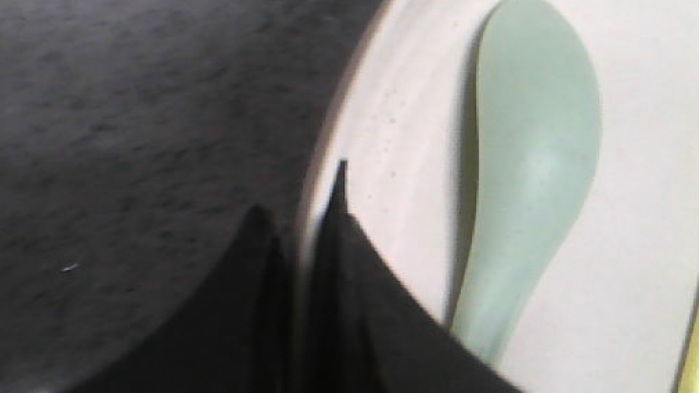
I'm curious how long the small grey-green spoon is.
83 millimeters.
